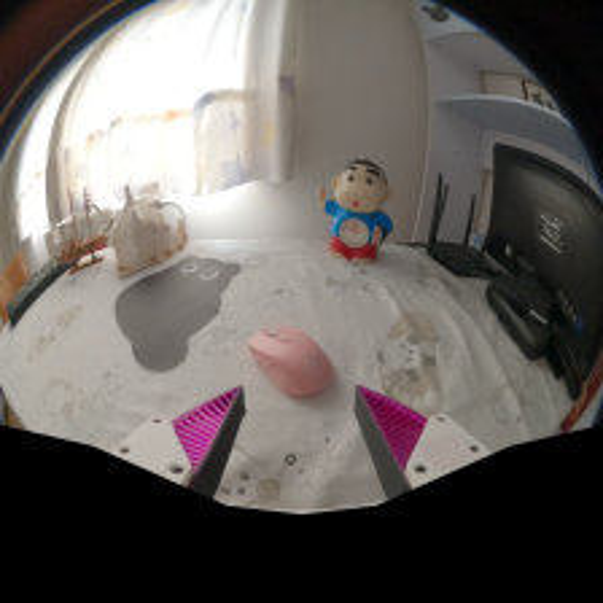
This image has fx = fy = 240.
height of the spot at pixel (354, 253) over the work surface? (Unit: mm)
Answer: 17mm
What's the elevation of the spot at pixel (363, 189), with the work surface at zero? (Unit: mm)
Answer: 162mm
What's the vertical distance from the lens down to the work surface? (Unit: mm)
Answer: 222mm
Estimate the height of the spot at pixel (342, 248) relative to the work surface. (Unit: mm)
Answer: 22mm
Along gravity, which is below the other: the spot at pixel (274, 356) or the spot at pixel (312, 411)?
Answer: The spot at pixel (312, 411)
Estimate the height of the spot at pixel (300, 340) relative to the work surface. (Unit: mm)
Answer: 33mm
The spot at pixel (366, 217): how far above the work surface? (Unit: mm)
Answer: 102mm
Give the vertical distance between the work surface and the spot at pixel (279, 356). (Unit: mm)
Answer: 29mm
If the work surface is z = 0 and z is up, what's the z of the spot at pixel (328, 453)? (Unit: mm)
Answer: 0mm
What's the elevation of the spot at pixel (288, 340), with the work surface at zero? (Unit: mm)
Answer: 31mm
